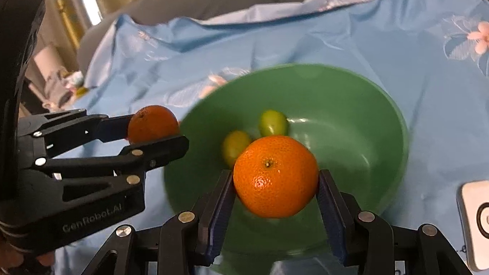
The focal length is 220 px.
object width the brighter orange round mandarin near (276,170): 41 mm
the green bowl near (338,113) / the blue cloth near (416,34) distance: 375 mm
larger camera distance the yellow-green fruit near (236,141) or the blue cloth near (416,34): the blue cloth
depth of the green bowl: 241 mm
the brighter orange round mandarin near (276,170) distance from lens: 98 mm
